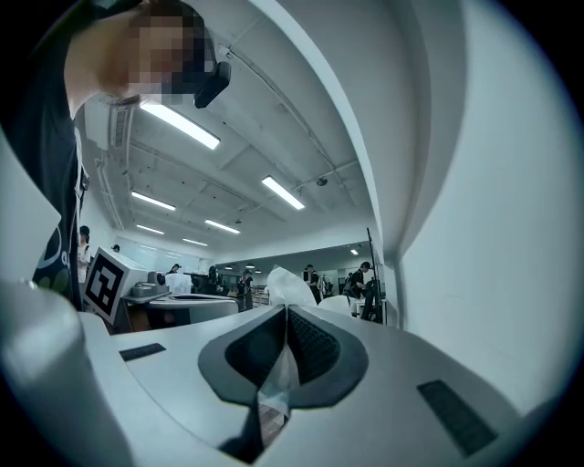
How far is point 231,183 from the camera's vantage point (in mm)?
3199

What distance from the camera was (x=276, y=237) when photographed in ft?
16.741

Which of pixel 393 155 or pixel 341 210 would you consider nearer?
pixel 393 155

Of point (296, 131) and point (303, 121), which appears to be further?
point (296, 131)

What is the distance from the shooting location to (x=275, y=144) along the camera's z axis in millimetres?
2113

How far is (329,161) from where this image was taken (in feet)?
7.181

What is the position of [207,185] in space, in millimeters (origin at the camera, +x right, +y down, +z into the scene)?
(-2270, -1368, 3358)

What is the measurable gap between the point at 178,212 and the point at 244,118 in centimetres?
499.9

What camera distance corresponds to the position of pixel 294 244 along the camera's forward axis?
456.4cm

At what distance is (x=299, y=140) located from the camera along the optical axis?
202.3 centimetres

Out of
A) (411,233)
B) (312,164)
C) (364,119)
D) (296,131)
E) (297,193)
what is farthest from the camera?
(297,193)

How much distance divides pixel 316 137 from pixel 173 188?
4.197 m

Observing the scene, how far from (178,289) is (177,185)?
346.9cm

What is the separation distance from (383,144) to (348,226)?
3.577m

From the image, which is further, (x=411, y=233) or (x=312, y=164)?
(x=312, y=164)

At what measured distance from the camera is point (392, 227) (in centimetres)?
85.9

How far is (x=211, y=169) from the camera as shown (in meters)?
2.685

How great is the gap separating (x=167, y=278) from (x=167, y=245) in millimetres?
5201

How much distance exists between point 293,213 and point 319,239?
1266mm

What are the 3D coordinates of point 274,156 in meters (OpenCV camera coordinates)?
(-0.281, -1.423, 2.283)

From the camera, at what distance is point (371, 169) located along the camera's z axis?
0.408 m

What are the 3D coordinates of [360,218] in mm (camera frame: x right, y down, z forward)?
(1926, -448, 3468)

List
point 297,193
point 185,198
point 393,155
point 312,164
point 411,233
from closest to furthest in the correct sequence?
point 393,155
point 411,233
point 312,164
point 297,193
point 185,198
